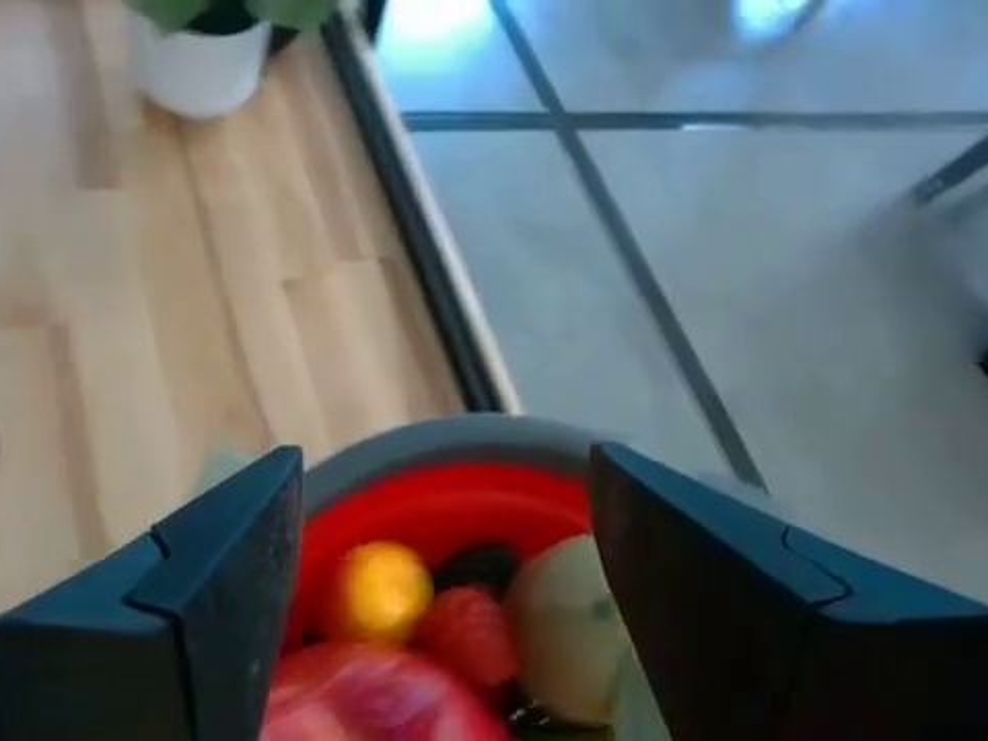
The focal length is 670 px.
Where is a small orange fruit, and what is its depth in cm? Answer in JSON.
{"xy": [381, 595], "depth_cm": 17.4}
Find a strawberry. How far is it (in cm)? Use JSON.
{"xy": [464, 637], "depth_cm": 17.8}
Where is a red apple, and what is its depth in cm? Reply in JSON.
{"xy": [357, 690], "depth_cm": 14.5}
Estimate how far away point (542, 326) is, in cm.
160.1
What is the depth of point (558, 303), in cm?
164.6
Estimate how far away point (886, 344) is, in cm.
195.7
